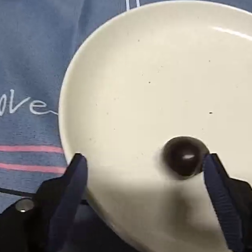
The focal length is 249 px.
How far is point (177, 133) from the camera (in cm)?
18.5
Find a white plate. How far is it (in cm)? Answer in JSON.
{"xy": [225, 64], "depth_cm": 23.4}
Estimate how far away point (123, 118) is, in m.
0.188
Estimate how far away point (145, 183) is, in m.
0.157
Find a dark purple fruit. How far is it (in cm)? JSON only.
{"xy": [185, 156], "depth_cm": 15.0}
